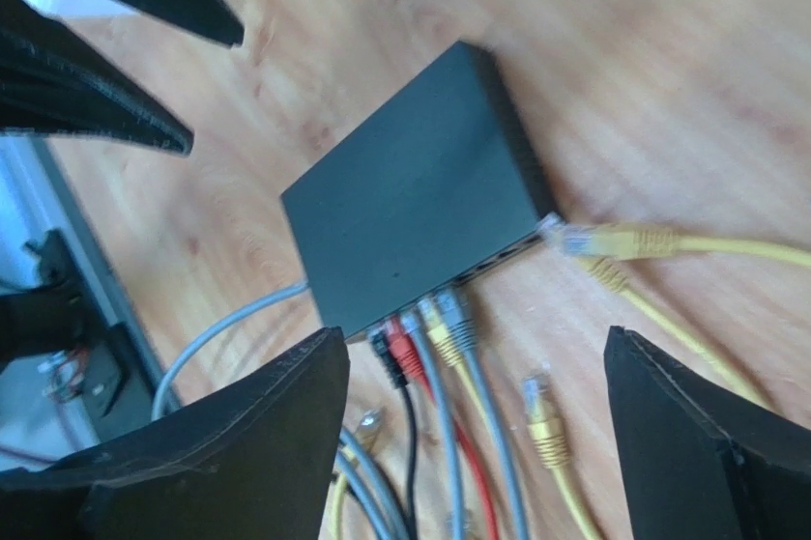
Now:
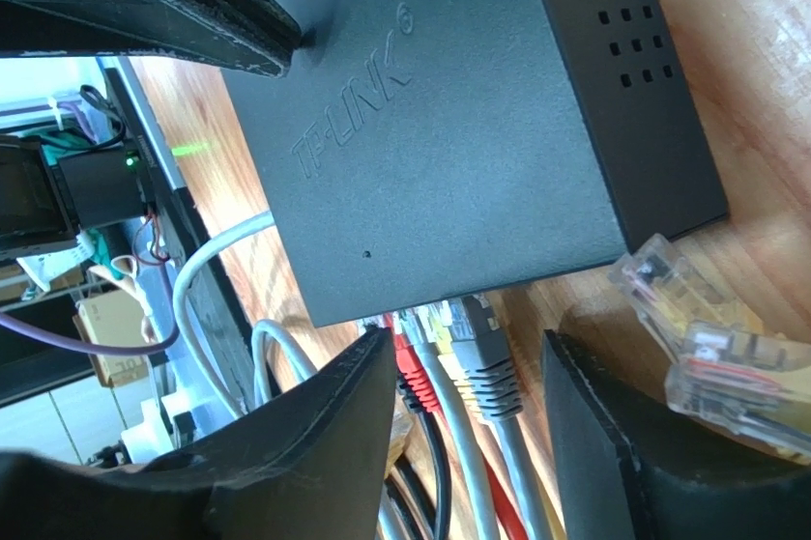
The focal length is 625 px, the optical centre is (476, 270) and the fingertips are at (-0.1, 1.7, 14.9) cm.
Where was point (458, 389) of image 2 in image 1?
[439, 349]
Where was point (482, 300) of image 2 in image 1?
[459, 289]
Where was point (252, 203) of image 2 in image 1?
[237, 303]
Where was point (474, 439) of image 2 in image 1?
[444, 382]
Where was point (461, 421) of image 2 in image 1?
[437, 373]
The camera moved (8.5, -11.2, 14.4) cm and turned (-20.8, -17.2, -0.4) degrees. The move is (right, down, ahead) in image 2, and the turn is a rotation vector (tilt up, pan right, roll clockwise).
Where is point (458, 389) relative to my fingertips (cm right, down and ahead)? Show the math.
Match in image 1: (439, 349)
Lens distortion: small
Without the rotation = (439, 349) rotated by (20.8, 17.2, 0.4) degrees = (633, 116)
Parallax in y = 116 - 389 = -273 px
Pixels from centre = 116 - 270 = -154 px
Depth = (focal length * move down - pixels from centre * move ahead) / parallax = (625 * (-11.2) - (-154) * 14.4) / (-273) = (-7000 - (-2217.6)) / (-273) = -4782.4 / (-273) = 17.5 cm
Right of the camera = (x - centre x) * depth / focal length = (458 - 476) * 17.5 / 625 = -0.5 cm
Down from the camera = (y - centre y) * depth / focal length = (389 - 270) * 17.5 / 625 = 3.3 cm
From the fingertips = (right, down, depth) - fingertips = (-0.5, 3.3, 17.5) - (-0.1, 1.7, 14.9) = (-0.4, 1.6, 2.6) cm
Is that point where the fingertips would close? no
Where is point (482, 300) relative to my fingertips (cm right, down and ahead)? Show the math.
Match in image 1: (459, 289)
Lens distortion: small
Without the rotation = (459, 289) rotated by (20.8, 17.2, 0.4) degrees = (659, 49)
Parallax in y = 49 - 300 = -251 px
Pixels from centre = 49 - 270 = -221 px
Depth = (focal length * move down - pixels from centre * move ahead) / parallax = (625 * (-11.2) - (-221) * 14.4) / (-251) = (-7000 - (-3182.4)) / (-251) = -3817.6 / (-251) = 15.2 cm
Right of the camera = (x - centre x) * depth / focal length = (482 - 476) * 15.2 / 625 = 0.1 cm
Down from the camera = (y - centre y) * depth / focal length = (300 - 270) * 15.2 / 625 = 0.7 cm
From the fingertips = (right, down, depth) - fingertips = (0.1, 0.7, 15.2) - (-0.1, 1.7, 14.9) = (0.2, -1.0, 0.3) cm
Is that point where the fingertips would close? maybe
